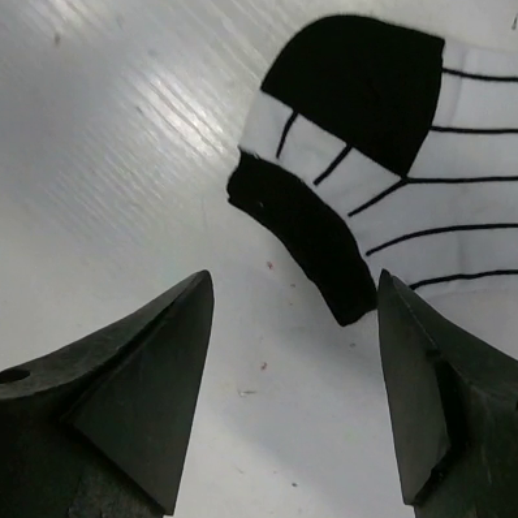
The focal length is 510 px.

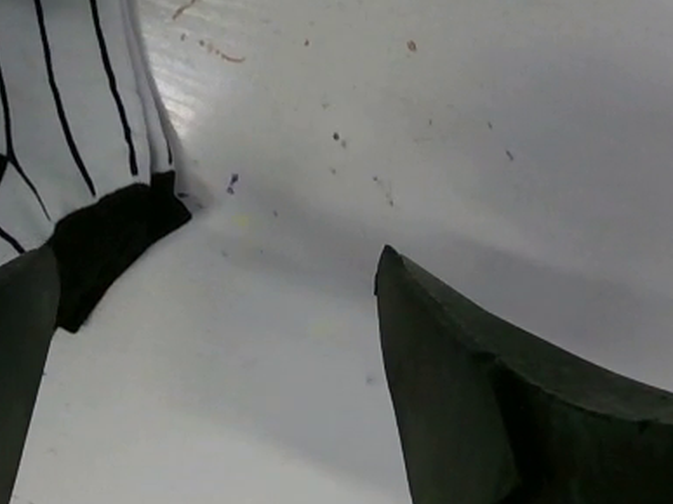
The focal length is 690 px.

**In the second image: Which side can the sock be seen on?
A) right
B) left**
B)

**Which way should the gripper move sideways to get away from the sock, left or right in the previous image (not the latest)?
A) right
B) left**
B)

